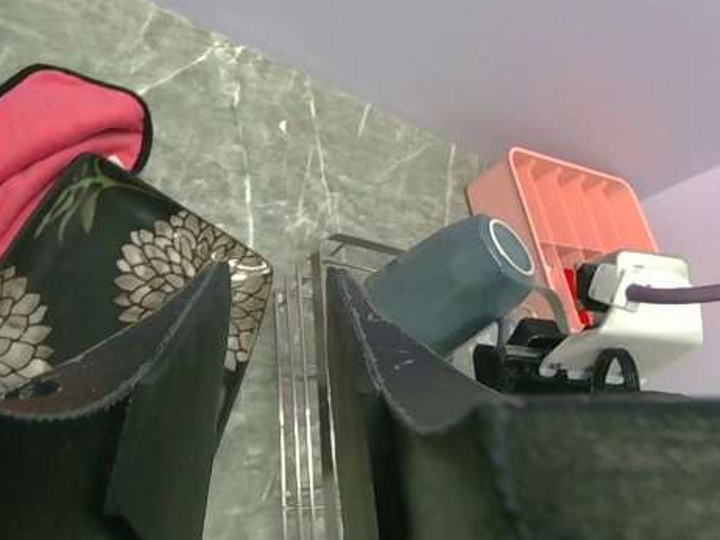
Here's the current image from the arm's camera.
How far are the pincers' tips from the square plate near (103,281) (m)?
0.342
